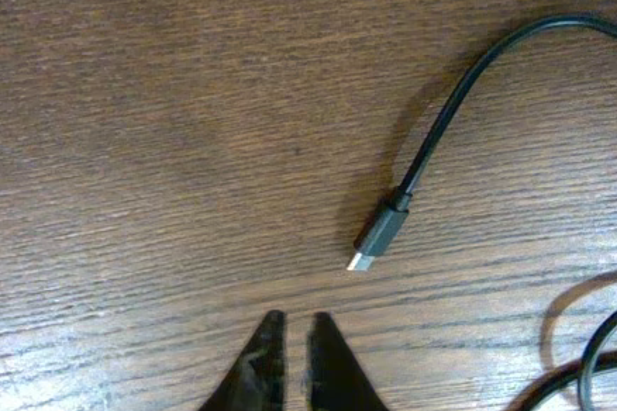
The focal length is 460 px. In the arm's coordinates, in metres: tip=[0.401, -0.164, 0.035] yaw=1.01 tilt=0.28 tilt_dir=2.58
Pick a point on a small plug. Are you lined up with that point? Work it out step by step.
Small plug: pixel (381, 230)
Going straight down, the gripper lands at: (305, 262)
Offset right in the image ≈ 0.022 m
Offset up in the image ≈ 0.012 m
Image right, in the arm's axes = (cos(yaw), sin(yaw)) = (cos(1.01), sin(1.01)) = (0.532, 0.847)
Image up, in the arm's axes = (-sin(yaw), cos(yaw)) = (-0.847, 0.532)
Move = offset right × image right + offset up × image up = 0.022 × (0.532, 0.847) + 0.012 × (-0.847, 0.532) = (0.002, 0.025) m
Target = tip + move = (0.401, -0.164) + (0.002, 0.025) = (0.403, -0.139) m
Distance to move = √(0.002² + 0.025²) = 0.025 m
Lined up (within 0.02 m)? 0.025 ≥ 0.02, so no
